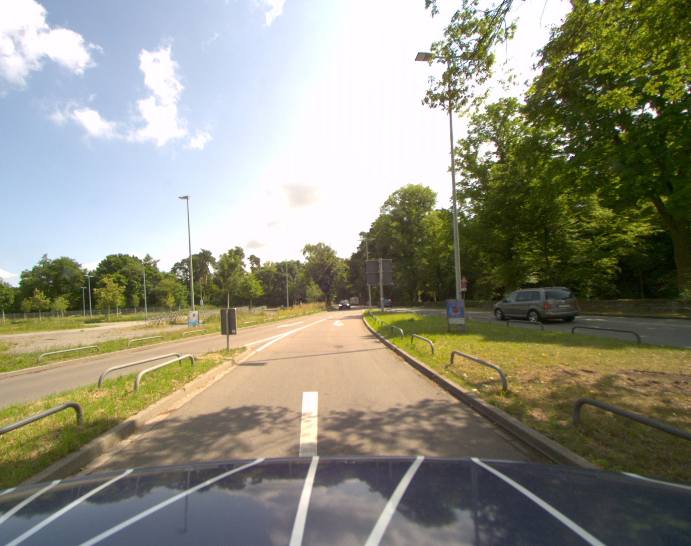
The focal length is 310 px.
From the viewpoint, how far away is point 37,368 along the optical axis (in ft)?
26.3

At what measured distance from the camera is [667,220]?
20753mm

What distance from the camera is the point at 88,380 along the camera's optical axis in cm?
662

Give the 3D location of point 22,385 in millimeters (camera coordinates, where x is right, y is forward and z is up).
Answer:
(-7815, 6553, -2683)

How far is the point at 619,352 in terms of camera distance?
7.58 metres

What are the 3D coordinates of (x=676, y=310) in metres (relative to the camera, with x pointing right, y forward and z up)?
(15.86, 16.54, -1.90)

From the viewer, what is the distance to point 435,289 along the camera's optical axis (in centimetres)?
5408

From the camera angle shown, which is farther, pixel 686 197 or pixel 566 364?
pixel 686 197

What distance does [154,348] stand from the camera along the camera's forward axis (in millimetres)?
11520

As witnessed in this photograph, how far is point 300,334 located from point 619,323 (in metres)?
14.3

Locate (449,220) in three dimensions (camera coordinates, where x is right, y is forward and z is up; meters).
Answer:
(10.41, 33.59, 5.23)

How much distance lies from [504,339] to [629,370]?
4269 millimetres

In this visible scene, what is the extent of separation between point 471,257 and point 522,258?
33.4 ft

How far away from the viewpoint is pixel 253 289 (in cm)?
3363

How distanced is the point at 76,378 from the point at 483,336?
475 inches

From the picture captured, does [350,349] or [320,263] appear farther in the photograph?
[320,263]

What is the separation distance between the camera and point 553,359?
694 cm

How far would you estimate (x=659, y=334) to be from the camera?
440 inches

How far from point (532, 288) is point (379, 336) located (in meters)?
49.7

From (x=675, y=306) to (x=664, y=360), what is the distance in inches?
609

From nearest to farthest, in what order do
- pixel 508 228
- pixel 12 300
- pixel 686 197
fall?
pixel 686 197
pixel 508 228
pixel 12 300

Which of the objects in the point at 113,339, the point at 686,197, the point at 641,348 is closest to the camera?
the point at 641,348
